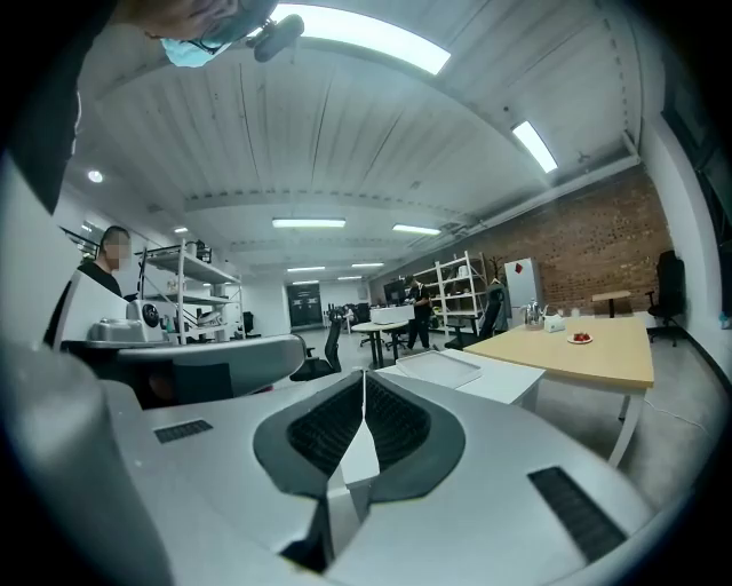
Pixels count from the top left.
* **the point at 496,253 → the point at 380,295 length (meters):** 4.20
* **the point at 496,253 camera depth (meters):** 3.36
* **farther from lens, the point at 500,318 or the point at 252,306:** point at 252,306
* **camera range to the point at 448,255 (meters):** 4.70
* **depth of the point at 380,295 (meters):** 6.60
* **the point at 412,193 observed depth (meters):** 2.70
* **range the point at 252,306 to the point at 412,193 (meters):** 6.45
